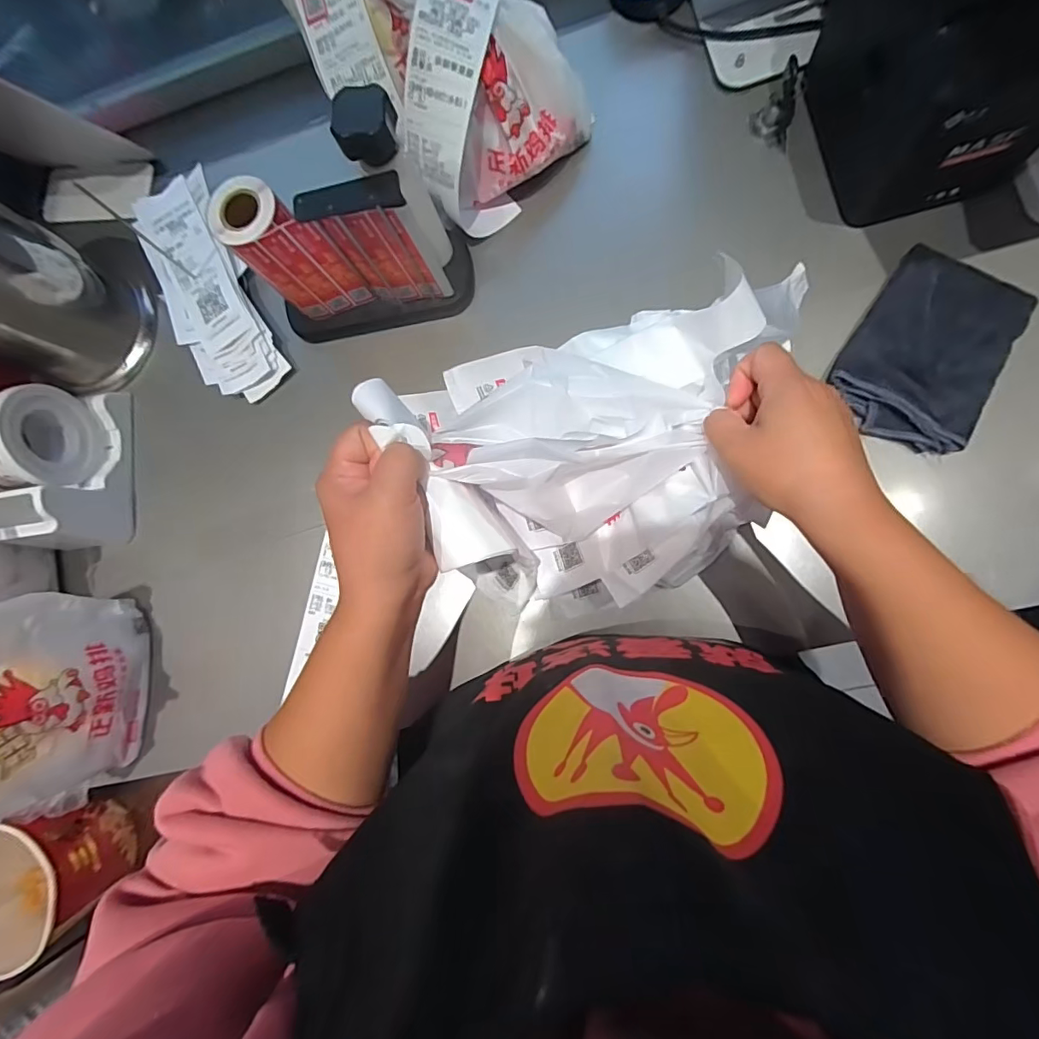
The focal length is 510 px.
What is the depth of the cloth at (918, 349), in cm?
39.8
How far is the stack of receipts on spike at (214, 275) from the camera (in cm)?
51.2
